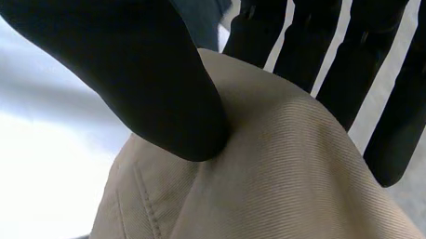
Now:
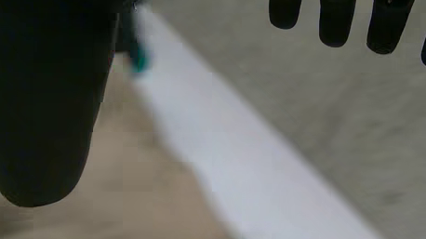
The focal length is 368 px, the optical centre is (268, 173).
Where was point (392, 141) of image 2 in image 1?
out of view
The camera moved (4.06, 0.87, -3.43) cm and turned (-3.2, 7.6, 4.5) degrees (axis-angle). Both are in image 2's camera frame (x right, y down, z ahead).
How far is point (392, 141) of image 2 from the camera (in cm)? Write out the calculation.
In image 1: out of view, so can't triangulate
Estimated depth ≈ 65.3 cm
